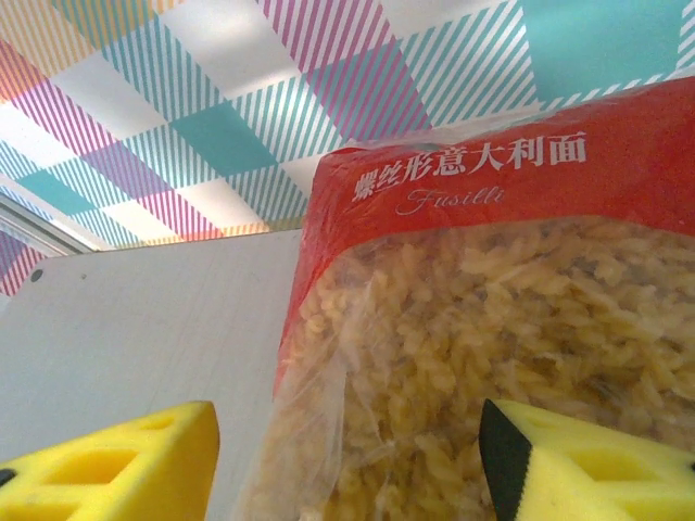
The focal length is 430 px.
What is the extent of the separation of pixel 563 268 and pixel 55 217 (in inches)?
31.41

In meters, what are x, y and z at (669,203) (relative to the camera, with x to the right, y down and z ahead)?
(0.082, -0.015, 0.106)

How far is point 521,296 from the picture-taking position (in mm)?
109

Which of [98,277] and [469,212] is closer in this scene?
[469,212]

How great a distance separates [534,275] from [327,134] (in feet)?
1.109

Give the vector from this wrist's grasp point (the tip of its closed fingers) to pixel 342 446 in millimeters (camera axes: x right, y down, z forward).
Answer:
(-1, 14, 20)

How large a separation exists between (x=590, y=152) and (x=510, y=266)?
0.138 feet

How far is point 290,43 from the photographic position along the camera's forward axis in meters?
0.341

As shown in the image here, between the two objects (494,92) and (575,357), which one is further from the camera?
(494,92)

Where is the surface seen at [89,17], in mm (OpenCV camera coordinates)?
(-215, -208, 359)

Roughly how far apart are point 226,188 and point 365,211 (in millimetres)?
422

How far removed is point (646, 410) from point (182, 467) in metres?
0.096

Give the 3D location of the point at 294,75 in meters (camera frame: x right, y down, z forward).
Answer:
(-0.041, -0.160, 0.365)

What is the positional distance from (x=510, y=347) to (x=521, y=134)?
0.232 feet

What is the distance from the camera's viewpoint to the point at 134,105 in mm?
438

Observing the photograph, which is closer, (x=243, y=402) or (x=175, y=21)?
(x=243, y=402)

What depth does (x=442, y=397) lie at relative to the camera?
10.8cm

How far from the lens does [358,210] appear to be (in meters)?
0.145

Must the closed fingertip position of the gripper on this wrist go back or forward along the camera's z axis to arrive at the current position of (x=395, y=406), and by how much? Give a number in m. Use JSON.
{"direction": "forward", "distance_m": 0.018}

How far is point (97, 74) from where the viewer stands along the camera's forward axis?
0.412 metres

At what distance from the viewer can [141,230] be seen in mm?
678

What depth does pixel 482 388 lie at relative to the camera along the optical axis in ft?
0.345

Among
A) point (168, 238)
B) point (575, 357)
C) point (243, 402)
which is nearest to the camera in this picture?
point (575, 357)

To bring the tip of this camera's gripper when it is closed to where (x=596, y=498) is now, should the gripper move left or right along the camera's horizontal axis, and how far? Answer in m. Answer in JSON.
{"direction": "right", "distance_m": 0.032}

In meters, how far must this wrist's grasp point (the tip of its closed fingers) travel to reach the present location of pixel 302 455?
0.036

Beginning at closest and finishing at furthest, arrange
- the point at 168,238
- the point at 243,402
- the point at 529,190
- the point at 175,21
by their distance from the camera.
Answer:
the point at 529,190
the point at 243,402
the point at 175,21
the point at 168,238

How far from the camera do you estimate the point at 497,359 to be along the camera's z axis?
10.6 cm
